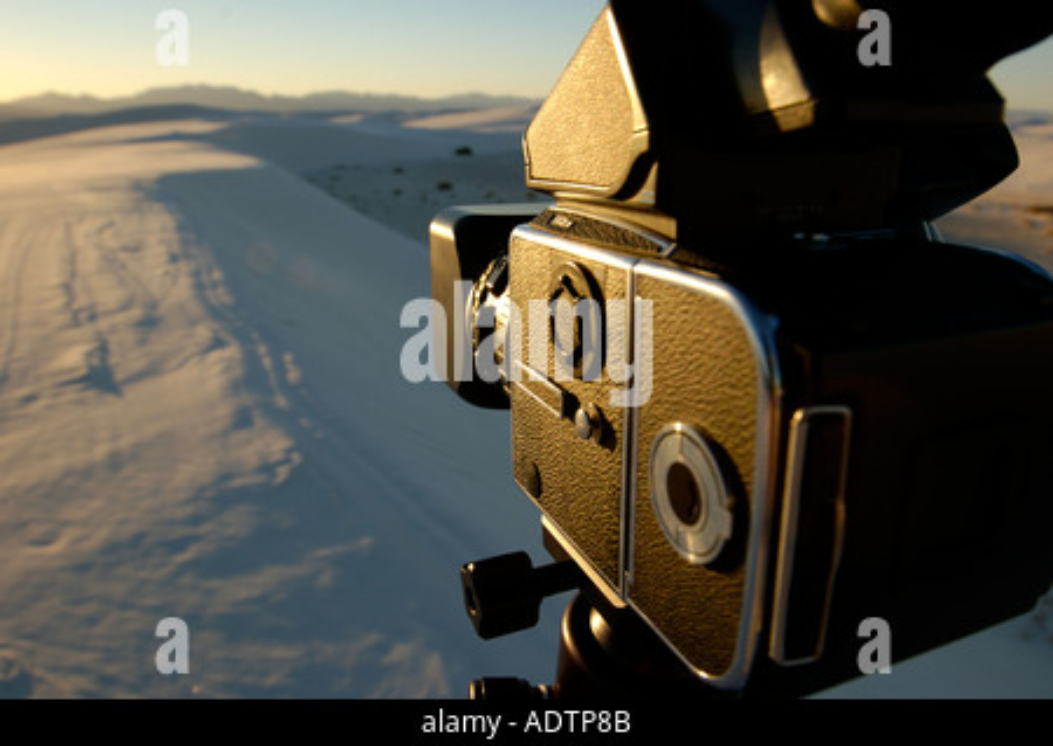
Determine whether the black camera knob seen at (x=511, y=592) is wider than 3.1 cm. No.
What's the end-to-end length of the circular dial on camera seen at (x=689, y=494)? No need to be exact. About 3 cm.
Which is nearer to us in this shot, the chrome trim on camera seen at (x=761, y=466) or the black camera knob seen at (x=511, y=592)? The chrome trim on camera.
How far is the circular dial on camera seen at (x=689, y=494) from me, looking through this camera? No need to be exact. About 19 cm.
